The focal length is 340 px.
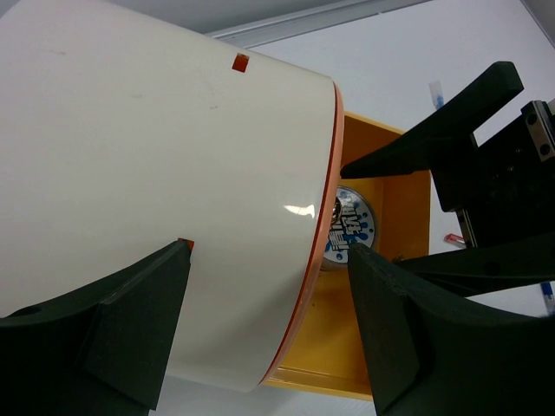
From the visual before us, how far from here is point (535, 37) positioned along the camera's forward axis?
2.273 ft

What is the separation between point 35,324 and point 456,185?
9.95 inches

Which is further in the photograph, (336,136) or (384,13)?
(384,13)

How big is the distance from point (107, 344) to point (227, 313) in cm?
7.3

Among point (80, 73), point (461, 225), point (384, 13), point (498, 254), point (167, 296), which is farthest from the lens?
point (384, 13)

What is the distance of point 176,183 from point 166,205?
0.010 m

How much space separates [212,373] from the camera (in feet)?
0.540

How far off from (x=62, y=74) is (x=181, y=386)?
0.312 meters

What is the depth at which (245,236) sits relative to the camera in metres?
0.150

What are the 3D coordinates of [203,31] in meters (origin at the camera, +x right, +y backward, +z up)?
(-0.113, -0.493, 0.259)

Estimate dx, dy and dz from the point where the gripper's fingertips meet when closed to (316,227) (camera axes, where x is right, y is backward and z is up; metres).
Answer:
(0.023, -0.008, 0.010)

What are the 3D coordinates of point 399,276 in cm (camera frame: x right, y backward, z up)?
(3.5, -10.1, -2.0)

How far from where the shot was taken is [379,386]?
0.105 metres

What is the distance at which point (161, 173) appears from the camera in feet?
0.466

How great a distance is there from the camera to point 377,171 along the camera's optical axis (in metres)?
0.251

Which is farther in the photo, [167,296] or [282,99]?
[282,99]

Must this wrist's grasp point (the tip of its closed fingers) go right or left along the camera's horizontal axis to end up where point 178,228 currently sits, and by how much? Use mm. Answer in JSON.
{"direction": "left", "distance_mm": 36}

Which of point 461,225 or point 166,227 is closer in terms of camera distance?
point 166,227

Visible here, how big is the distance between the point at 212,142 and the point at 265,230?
4.6cm

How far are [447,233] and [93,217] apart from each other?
1.569ft

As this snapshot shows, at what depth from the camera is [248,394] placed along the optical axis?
0.360 m

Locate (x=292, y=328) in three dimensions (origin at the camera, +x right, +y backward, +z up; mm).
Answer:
(6, -160, -57)

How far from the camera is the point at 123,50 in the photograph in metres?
0.158

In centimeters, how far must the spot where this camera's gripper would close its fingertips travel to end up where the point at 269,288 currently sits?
1.7

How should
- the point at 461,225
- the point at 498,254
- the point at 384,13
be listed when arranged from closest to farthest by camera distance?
the point at 498,254, the point at 461,225, the point at 384,13

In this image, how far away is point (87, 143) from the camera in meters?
0.138

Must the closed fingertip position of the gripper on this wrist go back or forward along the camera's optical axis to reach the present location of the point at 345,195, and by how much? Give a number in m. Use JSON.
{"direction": "forward", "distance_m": 0.114}
